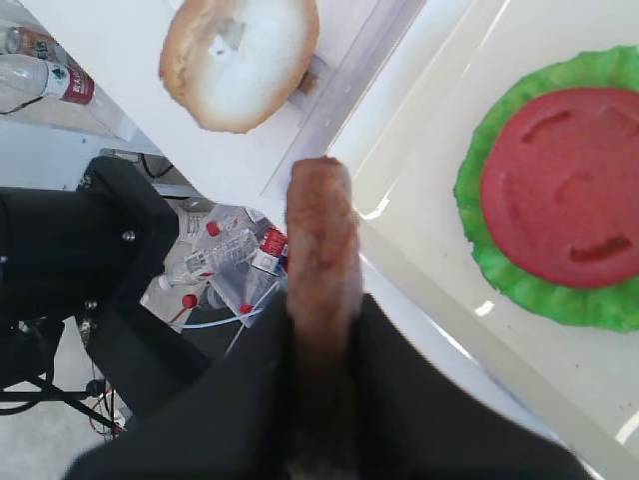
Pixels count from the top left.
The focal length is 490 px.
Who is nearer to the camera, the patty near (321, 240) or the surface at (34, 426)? patty near (321, 240)
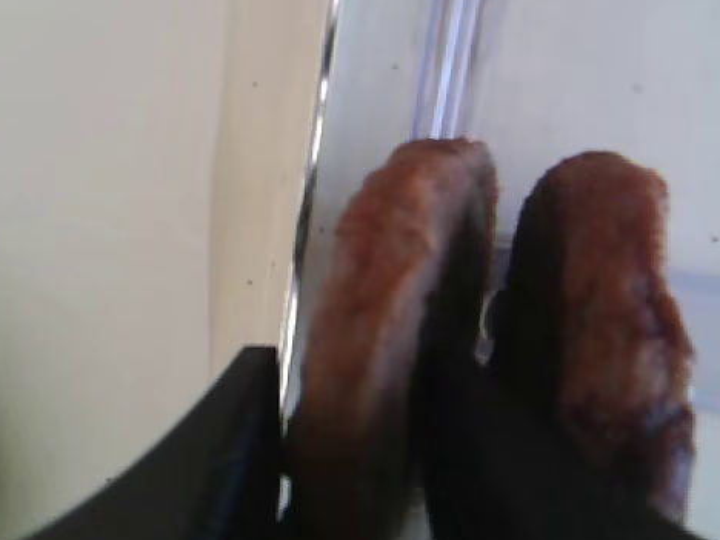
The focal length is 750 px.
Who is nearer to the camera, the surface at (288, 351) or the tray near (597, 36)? tray near (597, 36)
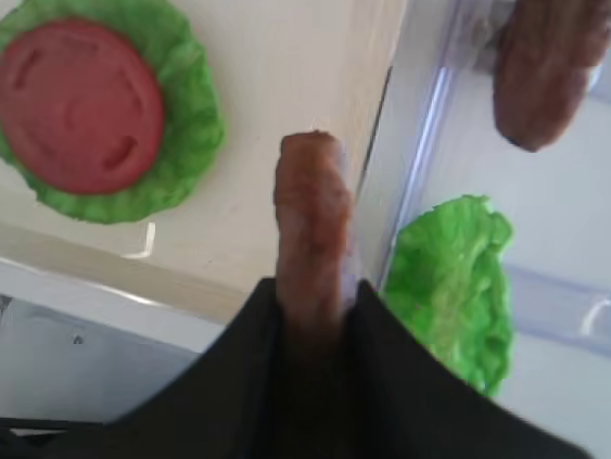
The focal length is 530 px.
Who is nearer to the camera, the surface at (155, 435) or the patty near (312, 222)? surface at (155, 435)
